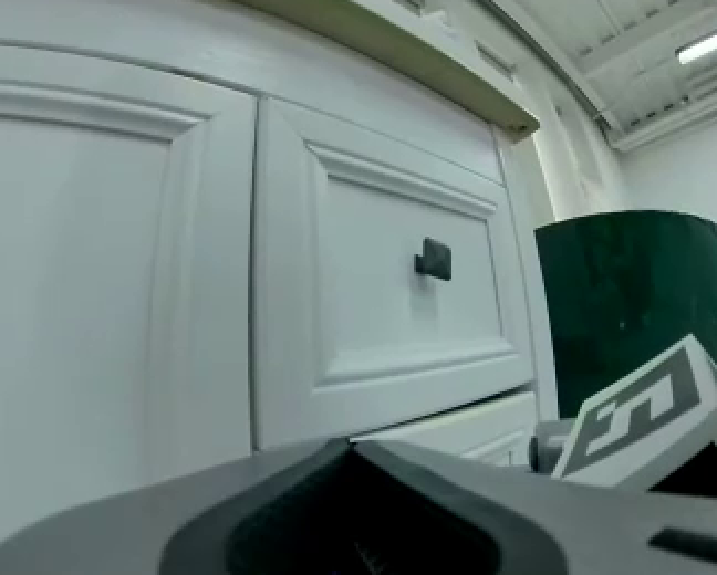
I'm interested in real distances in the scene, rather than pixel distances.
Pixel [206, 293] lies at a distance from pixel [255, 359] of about 45 millimeters.
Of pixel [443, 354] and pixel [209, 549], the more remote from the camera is pixel [443, 354].
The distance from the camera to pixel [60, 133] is 139 millimeters.
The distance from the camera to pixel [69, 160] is 141 millimeters.
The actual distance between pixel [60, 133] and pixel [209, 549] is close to 213 millimeters.
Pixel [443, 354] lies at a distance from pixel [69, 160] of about 285 millimeters.
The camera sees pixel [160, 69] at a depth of 173 millimeters.
